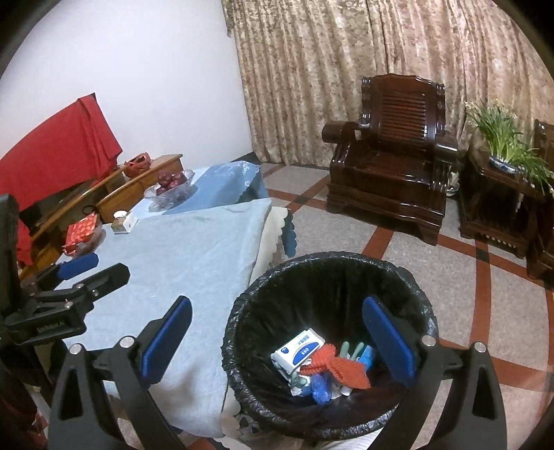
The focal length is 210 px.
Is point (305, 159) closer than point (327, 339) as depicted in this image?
No

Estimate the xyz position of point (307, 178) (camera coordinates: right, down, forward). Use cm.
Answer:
(30.5, -58.2, 206.9)

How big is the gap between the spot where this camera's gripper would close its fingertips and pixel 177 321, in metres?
0.063

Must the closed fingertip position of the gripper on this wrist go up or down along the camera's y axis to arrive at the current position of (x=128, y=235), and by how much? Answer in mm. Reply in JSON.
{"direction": "up", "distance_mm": 38}

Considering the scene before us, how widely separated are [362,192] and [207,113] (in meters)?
1.889

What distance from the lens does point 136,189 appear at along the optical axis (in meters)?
1.336

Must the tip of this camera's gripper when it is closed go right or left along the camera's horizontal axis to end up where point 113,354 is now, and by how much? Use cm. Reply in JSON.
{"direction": "left", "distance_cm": 6.6}

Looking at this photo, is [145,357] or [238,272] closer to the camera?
[145,357]

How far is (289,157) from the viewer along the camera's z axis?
7.958ft

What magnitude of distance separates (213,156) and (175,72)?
44.07 inches

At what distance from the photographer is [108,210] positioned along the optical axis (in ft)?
3.880

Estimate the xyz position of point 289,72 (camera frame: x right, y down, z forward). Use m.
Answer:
(0.134, -1.730, 1.759)

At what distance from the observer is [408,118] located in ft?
4.006

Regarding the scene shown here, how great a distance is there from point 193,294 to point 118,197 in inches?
52.60

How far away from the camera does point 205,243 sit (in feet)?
1.862

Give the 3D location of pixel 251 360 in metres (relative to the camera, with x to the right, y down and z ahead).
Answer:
(-0.041, 0.202, 0.303)

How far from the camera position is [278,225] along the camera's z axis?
640 millimetres

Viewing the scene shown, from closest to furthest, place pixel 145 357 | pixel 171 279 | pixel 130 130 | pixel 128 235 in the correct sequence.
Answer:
pixel 145 357 < pixel 171 279 < pixel 128 235 < pixel 130 130

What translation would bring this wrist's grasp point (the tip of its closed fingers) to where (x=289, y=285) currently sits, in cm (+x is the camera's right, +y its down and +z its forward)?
(2.4, 6.1, 28.5)

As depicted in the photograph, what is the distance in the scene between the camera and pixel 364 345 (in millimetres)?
414

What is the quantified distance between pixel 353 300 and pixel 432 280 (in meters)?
0.773

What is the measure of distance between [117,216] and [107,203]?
693 millimetres

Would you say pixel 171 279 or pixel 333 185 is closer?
pixel 171 279

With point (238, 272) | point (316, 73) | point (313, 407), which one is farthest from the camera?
point (316, 73)

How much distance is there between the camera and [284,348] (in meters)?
0.398

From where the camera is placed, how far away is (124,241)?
69.1 centimetres

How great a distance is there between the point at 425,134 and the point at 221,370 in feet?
5.859
